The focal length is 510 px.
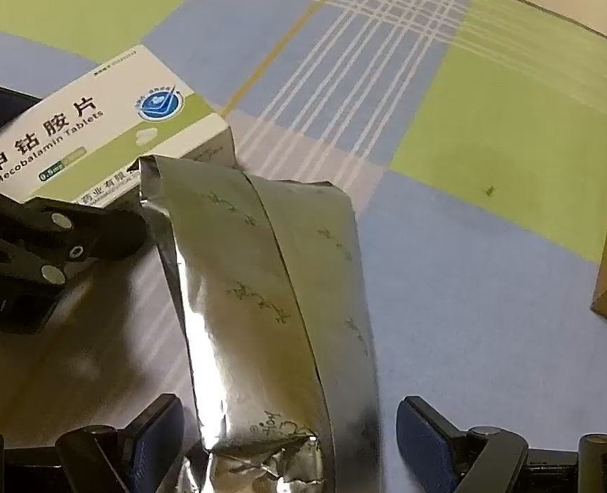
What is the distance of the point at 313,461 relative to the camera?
0.315ft

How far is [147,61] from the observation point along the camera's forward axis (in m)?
0.20

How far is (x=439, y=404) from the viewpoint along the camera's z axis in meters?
0.17

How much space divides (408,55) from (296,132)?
79 millimetres

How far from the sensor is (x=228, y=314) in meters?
0.11

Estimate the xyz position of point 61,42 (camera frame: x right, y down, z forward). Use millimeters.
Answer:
(-135, -118, 255)

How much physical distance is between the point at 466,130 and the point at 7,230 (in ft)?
0.62

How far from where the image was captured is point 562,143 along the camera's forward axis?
22.4 cm

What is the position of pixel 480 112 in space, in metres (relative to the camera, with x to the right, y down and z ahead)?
(0.084, -0.064, 0.231)

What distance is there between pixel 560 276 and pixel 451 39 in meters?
0.14

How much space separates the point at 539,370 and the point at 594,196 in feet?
0.30

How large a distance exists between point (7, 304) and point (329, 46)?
20.0 cm

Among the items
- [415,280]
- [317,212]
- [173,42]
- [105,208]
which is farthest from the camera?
[173,42]

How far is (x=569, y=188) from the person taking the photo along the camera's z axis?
211 mm

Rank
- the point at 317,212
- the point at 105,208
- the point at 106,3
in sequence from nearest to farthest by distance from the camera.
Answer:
the point at 317,212 < the point at 105,208 < the point at 106,3

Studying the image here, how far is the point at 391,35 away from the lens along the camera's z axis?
0.26m

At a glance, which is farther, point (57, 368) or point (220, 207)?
point (57, 368)

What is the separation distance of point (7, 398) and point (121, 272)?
0.07 meters

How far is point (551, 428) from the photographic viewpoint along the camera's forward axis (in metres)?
0.16

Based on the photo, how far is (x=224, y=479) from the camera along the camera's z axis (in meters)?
0.09

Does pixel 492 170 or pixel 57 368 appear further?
pixel 492 170

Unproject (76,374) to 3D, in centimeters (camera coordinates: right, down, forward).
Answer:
(-8.0, 4.4, 16.7)

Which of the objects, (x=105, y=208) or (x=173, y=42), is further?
(x=173, y=42)
